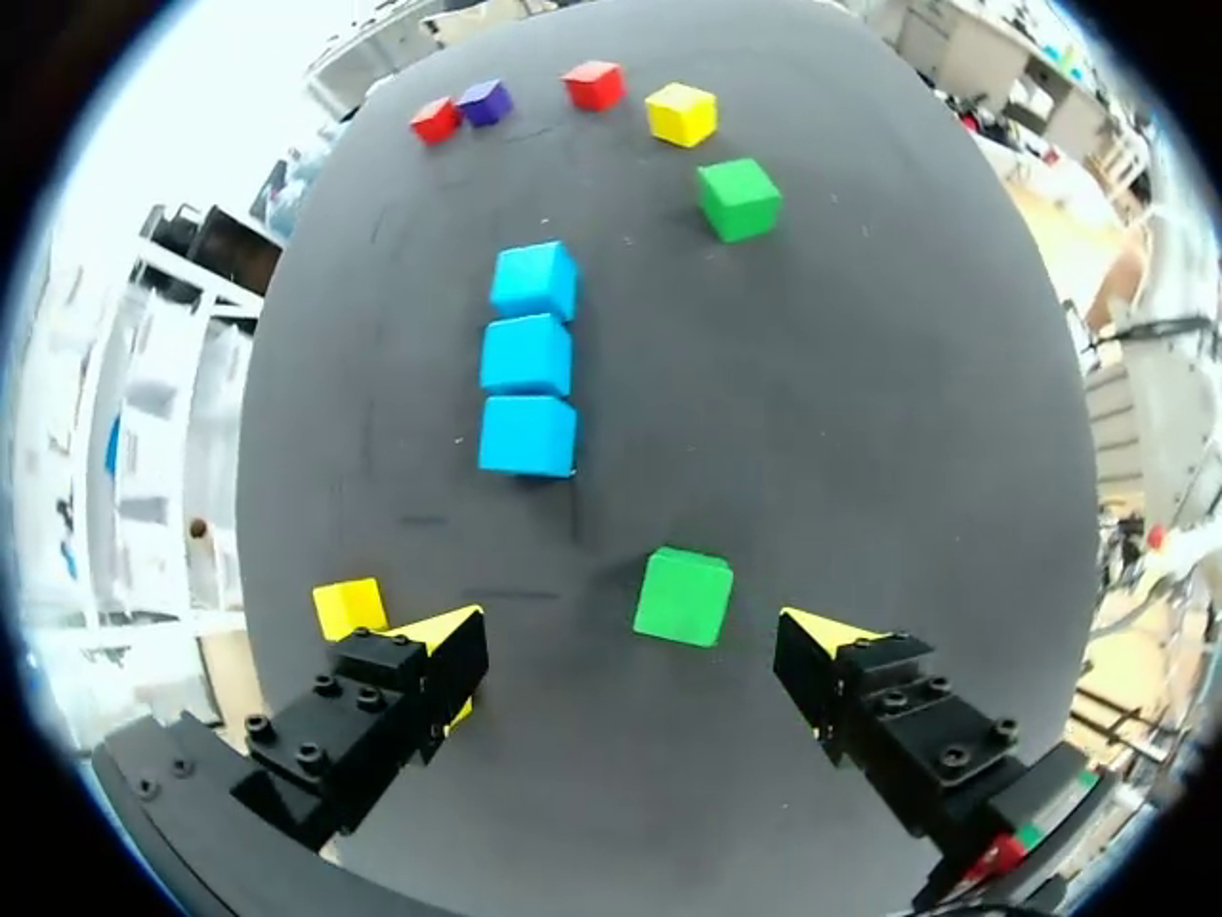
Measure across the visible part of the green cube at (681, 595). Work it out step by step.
Physical size ≈ 3.2 cm
Edge pixels: (640, 587), (728, 606)
Apparent size = √((728 - 640)² + (606 - 587)²) = 90 px
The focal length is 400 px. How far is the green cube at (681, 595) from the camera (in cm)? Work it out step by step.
Distance = focal length × physical size / apparent size = 400 × 3.2 / 90 = 14.2 cm
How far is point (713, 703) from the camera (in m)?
0.155
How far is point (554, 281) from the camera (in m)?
0.161
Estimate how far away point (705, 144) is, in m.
0.186
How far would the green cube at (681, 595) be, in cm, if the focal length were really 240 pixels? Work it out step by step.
Distance = focal length × physical size / apparent size = 240 × 3.2 / 90 = 8.5 cm
